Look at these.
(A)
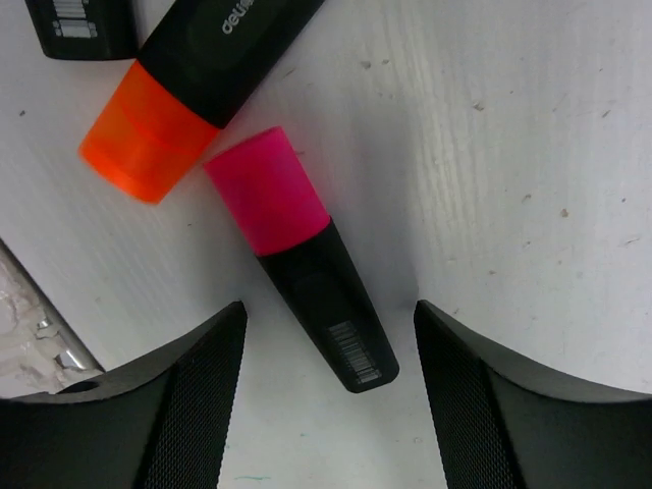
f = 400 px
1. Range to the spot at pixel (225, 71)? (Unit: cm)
9.9 cm
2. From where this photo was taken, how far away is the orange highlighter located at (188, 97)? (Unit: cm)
10.0 cm
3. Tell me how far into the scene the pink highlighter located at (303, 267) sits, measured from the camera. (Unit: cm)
12.7 cm
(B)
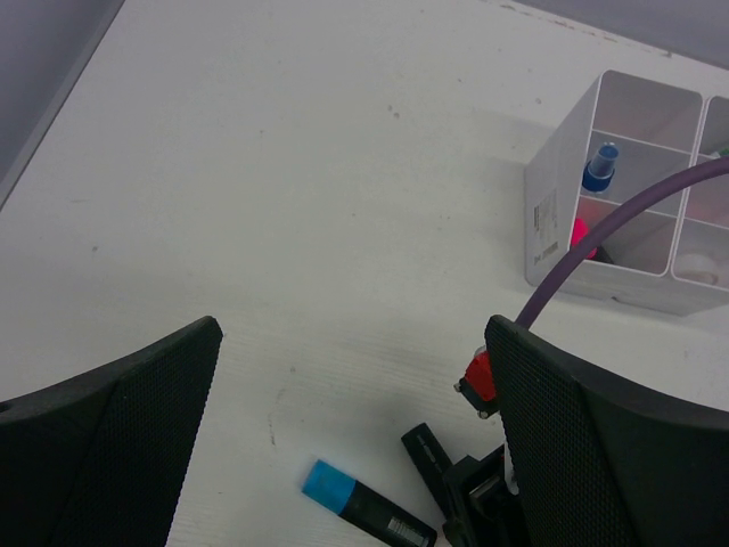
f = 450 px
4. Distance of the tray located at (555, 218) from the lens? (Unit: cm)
38.8 cm
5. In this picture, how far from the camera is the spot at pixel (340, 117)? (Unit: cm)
45.8 cm
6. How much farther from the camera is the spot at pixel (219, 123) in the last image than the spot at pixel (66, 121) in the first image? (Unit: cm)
31.2 cm
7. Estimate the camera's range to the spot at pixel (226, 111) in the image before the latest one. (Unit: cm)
10.6 cm
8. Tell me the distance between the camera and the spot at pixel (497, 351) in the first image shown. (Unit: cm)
9.3 cm
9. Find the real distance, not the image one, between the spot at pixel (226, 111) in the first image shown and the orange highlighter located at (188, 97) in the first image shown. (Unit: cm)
1.0 cm
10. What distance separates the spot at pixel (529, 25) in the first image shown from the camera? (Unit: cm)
11.0 cm
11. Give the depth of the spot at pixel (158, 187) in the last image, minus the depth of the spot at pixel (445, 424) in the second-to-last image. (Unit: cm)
28.6 cm
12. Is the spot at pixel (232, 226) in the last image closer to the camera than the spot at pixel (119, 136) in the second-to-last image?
no
